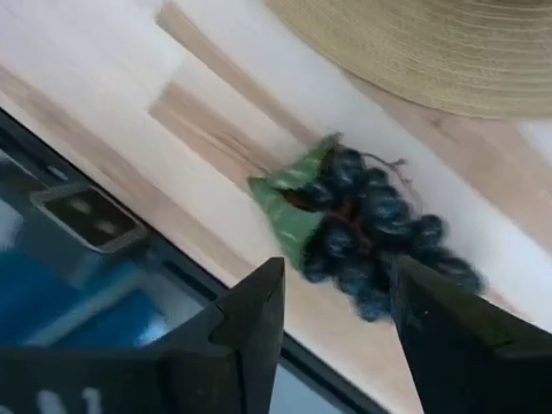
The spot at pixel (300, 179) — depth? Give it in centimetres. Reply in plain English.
The spot at pixel (300, 179) appears at a camera distance of 20.0 cm.
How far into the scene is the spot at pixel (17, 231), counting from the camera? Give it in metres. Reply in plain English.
From the lens, the spot at pixel (17, 231) is about 0.185 m away.
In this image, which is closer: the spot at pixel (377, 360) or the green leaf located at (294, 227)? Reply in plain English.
Of the two, the spot at pixel (377, 360) and the green leaf located at (294, 227), the one nearest the camera is the green leaf located at (294, 227).
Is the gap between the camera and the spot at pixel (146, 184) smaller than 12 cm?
nope
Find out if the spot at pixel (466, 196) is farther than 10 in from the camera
nope
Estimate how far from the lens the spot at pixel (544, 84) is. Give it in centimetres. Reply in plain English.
The spot at pixel (544, 84) lies at roughly 18.6 cm from the camera.
